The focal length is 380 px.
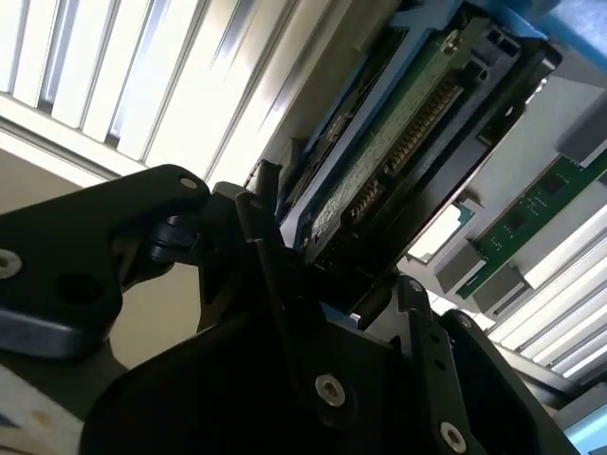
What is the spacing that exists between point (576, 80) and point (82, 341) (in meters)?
0.246

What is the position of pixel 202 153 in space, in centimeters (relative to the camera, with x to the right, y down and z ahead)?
(-6.4, -4.7, 24.1)

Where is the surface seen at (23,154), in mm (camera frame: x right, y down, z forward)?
(-186, -47, 247)

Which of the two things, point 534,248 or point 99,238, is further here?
point 534,248

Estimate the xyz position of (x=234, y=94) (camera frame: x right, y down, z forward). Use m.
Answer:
(-0.040, -0.077, 0.220)

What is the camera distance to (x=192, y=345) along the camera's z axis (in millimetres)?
71

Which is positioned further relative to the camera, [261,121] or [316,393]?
[261,121]

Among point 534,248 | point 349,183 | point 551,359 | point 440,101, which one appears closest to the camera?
point 440,101

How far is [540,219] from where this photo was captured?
0.223 meters

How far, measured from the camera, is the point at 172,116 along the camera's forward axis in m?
0.229

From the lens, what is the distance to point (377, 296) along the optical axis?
0.119m

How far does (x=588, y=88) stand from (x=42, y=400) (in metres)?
0.264

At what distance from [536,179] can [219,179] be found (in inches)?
7.94

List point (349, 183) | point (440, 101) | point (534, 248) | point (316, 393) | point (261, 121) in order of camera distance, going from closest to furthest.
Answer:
1. point (316, 393)
2. point (440, 101)
3. point (349, 183)
4. point (261, 121)
5. point (534, 248)

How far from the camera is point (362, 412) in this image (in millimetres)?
72

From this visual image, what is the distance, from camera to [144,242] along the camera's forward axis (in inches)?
3.75

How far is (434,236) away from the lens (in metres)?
0.244

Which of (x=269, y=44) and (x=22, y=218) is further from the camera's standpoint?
(x=269, y=44)

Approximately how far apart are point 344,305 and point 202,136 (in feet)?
0.535

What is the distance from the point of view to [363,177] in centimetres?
11.0

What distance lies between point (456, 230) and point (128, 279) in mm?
212

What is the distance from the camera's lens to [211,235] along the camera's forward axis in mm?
106

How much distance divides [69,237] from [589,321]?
1.204ft
